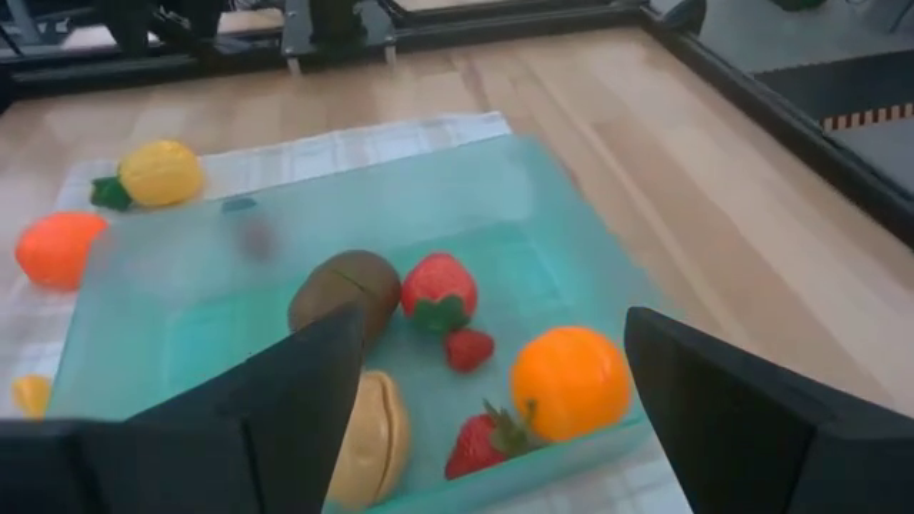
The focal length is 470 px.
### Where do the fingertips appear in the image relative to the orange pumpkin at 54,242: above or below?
The fingertips appear below the orange pumpkin at 54,242 in the image.

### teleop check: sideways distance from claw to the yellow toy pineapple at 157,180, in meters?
Looks like 0.224 meters to the left.

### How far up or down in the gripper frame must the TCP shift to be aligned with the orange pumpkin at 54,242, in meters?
Go 0.037 meters down.

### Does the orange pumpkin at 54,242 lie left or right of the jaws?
Left!

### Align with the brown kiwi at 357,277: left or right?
Left, that's it.

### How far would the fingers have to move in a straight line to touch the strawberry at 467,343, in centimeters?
roughly 14.3 centimeters

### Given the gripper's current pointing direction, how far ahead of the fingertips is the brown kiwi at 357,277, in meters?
The brown kiwi at 357,277 is 0.131 meters ahead.

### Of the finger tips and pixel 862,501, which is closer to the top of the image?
The finger tips are closer to the top edge than pixel 862,501.

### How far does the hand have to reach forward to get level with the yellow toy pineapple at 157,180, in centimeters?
Roughly 23.2 centimeters ahead of the tips.

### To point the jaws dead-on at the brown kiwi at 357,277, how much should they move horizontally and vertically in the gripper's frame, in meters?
Go 0.062 meters to the left and 0.042 meters down.

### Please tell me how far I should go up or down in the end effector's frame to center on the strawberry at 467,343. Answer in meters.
It's 0.076 meters down.

